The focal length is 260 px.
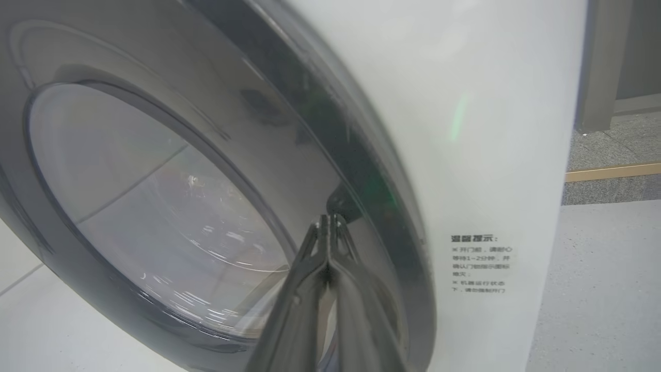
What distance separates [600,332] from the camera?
456 mm

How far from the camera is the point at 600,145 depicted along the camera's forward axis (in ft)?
2.401

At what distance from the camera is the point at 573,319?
493 mm

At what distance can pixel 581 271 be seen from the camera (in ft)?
1.863

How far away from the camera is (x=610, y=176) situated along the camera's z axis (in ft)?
2.160

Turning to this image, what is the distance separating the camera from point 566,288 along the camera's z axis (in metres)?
0.549

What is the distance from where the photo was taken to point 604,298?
50.1 centimetres

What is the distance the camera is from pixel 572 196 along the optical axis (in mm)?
717

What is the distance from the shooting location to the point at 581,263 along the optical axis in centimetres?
58.4
